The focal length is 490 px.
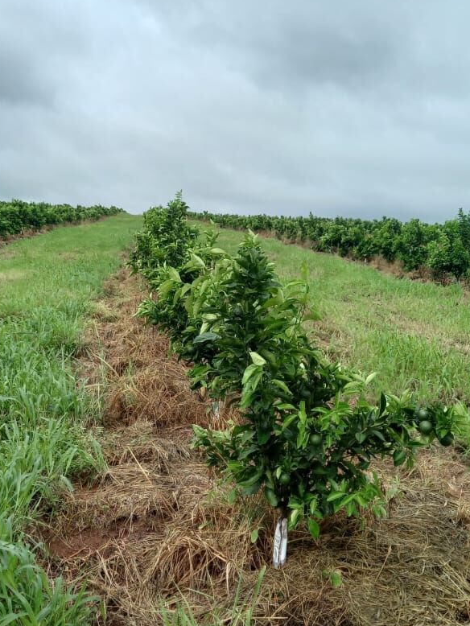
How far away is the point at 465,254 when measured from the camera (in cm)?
1283

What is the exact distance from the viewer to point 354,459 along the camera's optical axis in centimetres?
401

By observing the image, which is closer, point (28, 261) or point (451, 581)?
point (451, 581)

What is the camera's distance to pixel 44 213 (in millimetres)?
30755

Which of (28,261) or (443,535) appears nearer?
(443,535)

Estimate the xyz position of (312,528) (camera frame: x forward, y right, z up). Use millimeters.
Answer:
(2236, 340, -955)

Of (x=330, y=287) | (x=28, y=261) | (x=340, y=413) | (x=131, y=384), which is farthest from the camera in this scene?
(x=28, y=261)

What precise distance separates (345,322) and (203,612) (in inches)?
223

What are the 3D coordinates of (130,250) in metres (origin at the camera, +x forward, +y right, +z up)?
(18.39, -3.99, 2.39)

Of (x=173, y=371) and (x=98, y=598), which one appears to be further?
(x=173, y=371)

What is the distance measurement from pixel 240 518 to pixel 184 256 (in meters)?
4.15

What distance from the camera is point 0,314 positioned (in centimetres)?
656

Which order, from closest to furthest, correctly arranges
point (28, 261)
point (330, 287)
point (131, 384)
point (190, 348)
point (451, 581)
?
point (451, 581), point (190, 348), point (131, 384), point (330, 287), point (28, 261)

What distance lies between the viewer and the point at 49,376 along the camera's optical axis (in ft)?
13.9

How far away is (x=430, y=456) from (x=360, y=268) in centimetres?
1171

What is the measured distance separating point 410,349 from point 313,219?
21.4m

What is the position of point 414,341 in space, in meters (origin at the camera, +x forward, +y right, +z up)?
(6.23, 2.21, -0.35)

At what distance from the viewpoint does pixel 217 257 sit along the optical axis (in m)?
2.87

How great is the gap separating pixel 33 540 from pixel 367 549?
72.8 inches

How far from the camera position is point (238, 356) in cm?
239

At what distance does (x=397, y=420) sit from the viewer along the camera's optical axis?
227cm

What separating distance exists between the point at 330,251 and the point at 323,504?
794 inches

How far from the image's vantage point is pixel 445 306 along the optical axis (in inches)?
376
